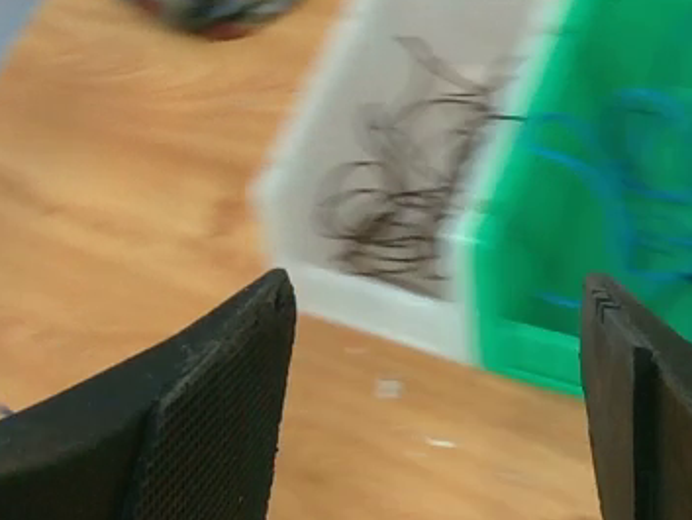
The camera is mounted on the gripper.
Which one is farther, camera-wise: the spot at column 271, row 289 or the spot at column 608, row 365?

the spot at column 271, row 289

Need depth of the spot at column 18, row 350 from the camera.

57.8 cm

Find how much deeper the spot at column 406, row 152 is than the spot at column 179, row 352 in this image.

36.3 cm

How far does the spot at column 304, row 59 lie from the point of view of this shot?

55.4 cm

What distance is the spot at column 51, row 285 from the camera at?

58.7 cm

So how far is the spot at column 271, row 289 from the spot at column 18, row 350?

48.4 cm

